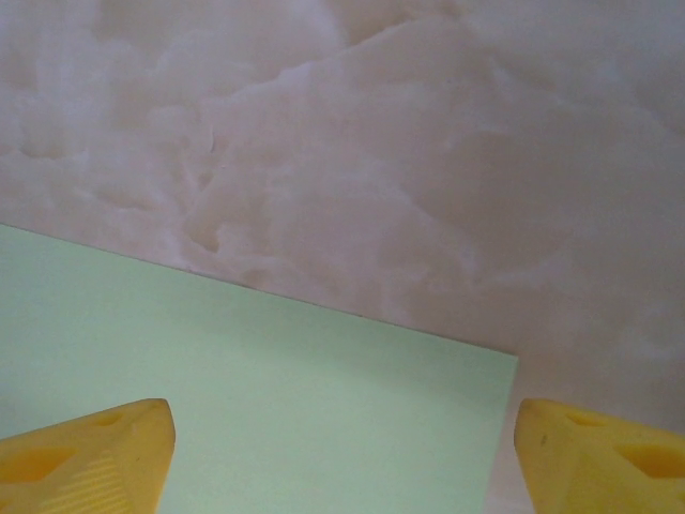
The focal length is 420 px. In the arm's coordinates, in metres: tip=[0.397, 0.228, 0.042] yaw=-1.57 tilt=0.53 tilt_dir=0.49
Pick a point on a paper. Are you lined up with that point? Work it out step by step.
Paper: pixel (269, 407)
Where the gripper would land: (372, 384)
Error right in the image ≈ -0.033 m
Error up in the image ≈ -0.010 m
Image right, in the arm's axes = (cos(yaw), sin(yaw)) = (cos(-1.57), sin(-1.57)) = (0.001, -1.000)
Image up, in the arm's axes = (-sin(yaw), cos(yaw)) = (1.000, 0.001)
Move = error right × image right + error up × image up = -0.033 × (0.001, -1.000) + (-0.010) × (1.000, 0.001) = (-0.010, 0.033) m
New position = tip + move = (0.397, 0.228) + (-0.010, 0.033) = (0.387, 0.261) m
Length of the move = √((-0.010)² + 0.033²) = 0.034 m
Lined up (within 0.02 m)? 0.034 ≥ 0.02, so no
